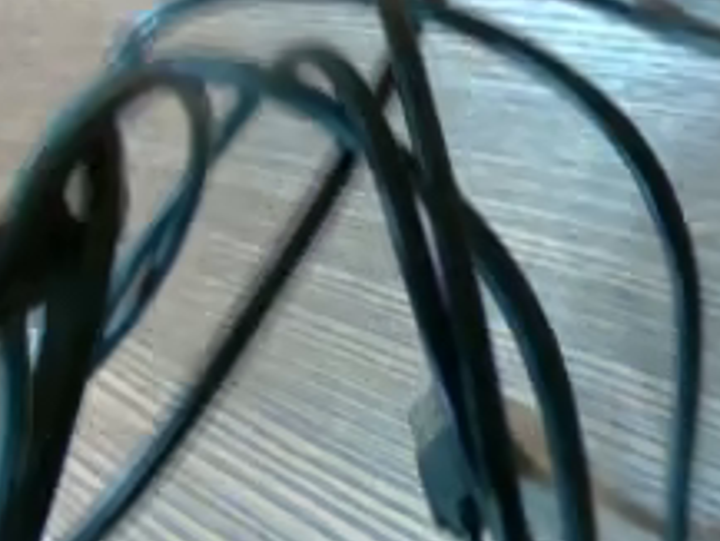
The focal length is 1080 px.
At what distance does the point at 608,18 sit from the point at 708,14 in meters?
0.02

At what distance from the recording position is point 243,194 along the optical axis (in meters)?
0.28

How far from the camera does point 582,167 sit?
19.7 cm

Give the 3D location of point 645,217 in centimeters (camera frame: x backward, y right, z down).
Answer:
(-18.8, 5.1, -1.0)

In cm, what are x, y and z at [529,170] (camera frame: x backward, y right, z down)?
(-20.7, 3.3, -1.9)

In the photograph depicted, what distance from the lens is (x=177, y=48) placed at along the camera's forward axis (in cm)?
29.5

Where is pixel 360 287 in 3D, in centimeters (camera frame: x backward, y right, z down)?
(-25.0, 0.1, 0.4)

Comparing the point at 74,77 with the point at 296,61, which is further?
the point at 74,77

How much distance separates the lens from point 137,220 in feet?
1.05

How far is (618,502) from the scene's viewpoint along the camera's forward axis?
20.0 cm

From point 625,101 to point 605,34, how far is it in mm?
13

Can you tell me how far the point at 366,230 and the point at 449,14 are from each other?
2.13 inches

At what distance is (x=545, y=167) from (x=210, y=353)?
130mm

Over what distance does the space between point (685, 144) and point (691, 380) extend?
0.04 metres

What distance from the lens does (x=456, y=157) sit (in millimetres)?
222

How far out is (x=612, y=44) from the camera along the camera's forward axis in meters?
0.19

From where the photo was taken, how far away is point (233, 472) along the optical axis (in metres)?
0.30

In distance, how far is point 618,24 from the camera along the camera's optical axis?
187 millimetres

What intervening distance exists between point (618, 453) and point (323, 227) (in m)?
0.09
